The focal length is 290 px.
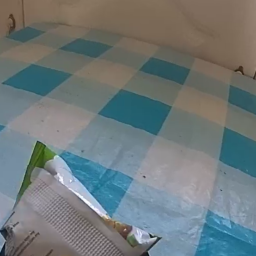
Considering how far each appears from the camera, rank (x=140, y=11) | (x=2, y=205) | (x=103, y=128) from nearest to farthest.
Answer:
(x=2, y=205) → (x=103, y=128) → (x=140, y=11)

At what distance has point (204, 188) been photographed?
0.200 meters

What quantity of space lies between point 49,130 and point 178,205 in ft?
0.381

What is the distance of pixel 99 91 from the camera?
0.284m

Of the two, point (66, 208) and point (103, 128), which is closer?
point (66, 208)

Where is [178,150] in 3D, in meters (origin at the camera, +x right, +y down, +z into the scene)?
(0.041, 0.017, 0.230)

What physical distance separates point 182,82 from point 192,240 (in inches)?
8.39

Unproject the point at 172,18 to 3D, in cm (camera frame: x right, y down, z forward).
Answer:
(7.0, -16.2, 39.9)

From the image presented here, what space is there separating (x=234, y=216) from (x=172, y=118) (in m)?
0.113

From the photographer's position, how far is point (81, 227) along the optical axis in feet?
0.297

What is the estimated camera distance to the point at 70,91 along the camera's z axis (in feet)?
0.908

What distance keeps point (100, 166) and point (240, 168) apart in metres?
0.119

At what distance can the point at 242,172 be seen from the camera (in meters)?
0.223

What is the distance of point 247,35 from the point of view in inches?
14.65

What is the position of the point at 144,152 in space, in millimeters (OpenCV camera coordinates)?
(13, 19, 220)

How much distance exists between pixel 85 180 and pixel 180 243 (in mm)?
75

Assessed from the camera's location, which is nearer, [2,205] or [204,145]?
[2,205]

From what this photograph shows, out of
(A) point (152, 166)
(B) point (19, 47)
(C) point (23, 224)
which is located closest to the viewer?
(C) point (23, 224)

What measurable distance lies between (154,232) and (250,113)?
20.9 cm

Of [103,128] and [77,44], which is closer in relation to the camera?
[103,128]

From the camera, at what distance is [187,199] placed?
18.9 cm

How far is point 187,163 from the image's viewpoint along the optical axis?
21.9 centimetres

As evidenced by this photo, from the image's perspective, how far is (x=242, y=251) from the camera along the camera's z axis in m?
0.162
